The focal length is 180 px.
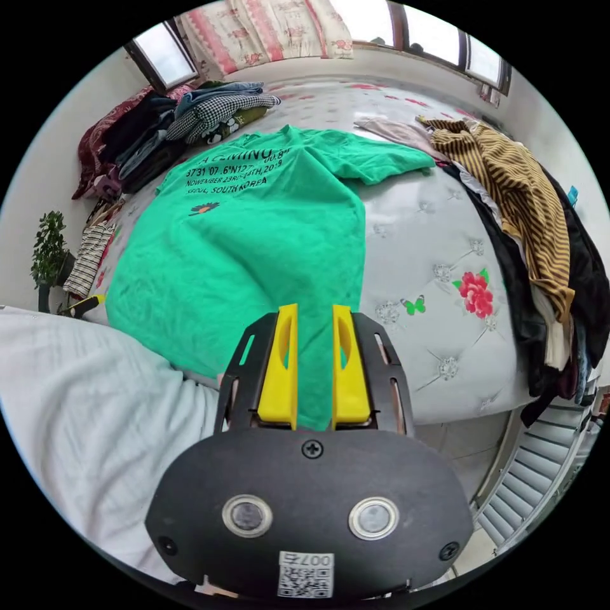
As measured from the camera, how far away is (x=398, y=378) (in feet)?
0.224

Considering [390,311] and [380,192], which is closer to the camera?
[390,311]

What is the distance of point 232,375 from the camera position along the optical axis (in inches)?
2.89

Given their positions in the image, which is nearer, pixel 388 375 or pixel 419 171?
pixel 388 375

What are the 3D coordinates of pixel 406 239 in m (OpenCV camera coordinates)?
(0.160, -0.111, 0.242)

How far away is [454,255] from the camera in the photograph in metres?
0.225

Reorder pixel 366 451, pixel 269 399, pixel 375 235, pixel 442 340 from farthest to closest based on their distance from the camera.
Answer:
pixel 375 235 > pixel 442 340 > pixel 269 399 > pixel 366 451

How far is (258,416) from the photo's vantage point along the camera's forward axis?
0.060 meters

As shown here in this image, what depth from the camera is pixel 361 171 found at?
9.84 inches

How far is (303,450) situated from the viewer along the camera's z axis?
0.044m

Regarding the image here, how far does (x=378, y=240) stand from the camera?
24.8 centimetres

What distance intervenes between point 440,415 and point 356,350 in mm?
224

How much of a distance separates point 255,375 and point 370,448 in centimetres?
5.3

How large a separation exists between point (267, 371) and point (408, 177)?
0.432 meters

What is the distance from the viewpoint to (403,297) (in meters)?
0.222

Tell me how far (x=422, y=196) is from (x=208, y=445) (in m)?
0.429

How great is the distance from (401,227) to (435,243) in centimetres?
6.3

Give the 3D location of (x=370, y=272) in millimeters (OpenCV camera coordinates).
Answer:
(92, -54, 238)

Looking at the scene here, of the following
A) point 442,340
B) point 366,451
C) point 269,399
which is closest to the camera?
point 366,451

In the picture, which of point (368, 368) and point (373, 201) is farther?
point (373, 201)

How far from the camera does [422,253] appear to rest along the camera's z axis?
0.233 m

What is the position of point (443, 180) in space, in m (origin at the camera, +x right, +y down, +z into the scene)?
(0.313, -0.293, 0.263)

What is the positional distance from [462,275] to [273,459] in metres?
0.330
